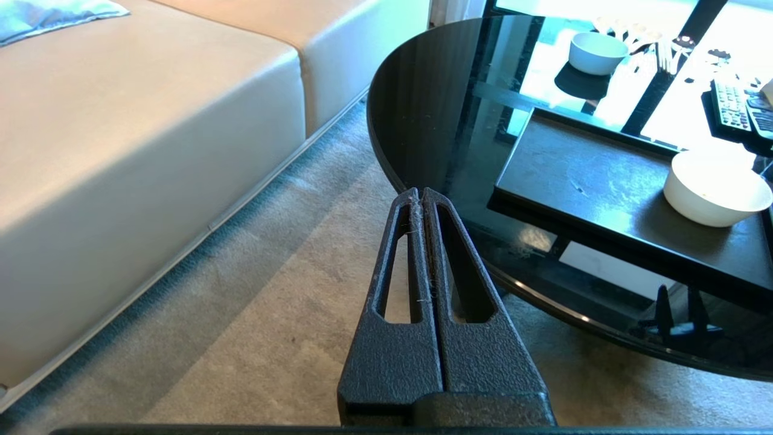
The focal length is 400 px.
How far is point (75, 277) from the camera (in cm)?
62.1
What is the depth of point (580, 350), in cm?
88.6
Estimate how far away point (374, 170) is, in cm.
127.9
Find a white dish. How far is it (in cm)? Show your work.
Position in the image: (596, 50)
Edges: (569, 47), (621, 60)
Apparent size = √((621 - 569)² + (60 - 47)²) = 54 px
Actual size ≈ 10.7 cm
Distance = focal length · actual size / apparent size = 400 · 10.7 / 54 = 79.3 cm
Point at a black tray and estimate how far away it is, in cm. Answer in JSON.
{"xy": [583, 174], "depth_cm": 59.1}
